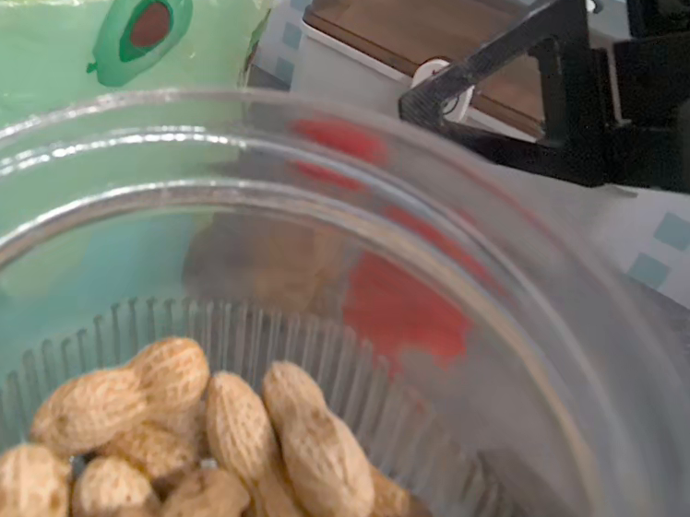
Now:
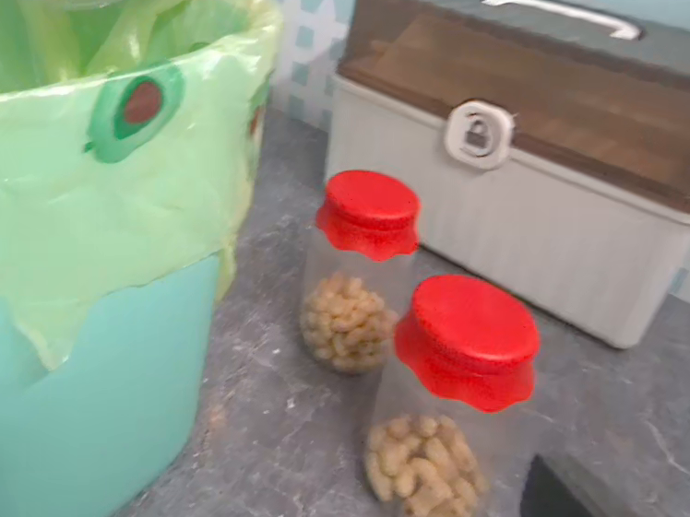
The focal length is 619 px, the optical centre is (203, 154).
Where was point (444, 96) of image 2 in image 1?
[407, 52]
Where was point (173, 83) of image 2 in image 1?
[182, 6]
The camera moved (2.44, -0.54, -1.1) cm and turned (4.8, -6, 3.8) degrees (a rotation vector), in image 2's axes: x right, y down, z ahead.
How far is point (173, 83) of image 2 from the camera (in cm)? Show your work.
Same point in image 1: (182, 6)
Lens distortion: small, but non-square pixels can throw off triangulation
Depth by eye ≈ 23.2 cm
